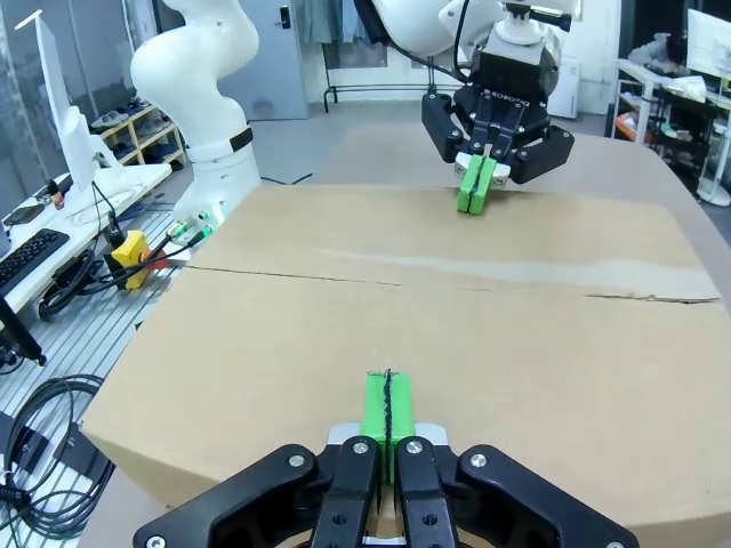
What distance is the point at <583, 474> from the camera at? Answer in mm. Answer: 122 millimetres or so.
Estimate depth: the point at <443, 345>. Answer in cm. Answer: Around 18.3 centimetres.
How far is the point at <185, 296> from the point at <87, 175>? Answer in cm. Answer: That's roughly 76.3 centimetres.
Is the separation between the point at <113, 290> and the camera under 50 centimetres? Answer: Nope
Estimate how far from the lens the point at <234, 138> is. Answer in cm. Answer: It's 63.8 centimetres away.
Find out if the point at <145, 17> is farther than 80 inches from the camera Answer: Yep
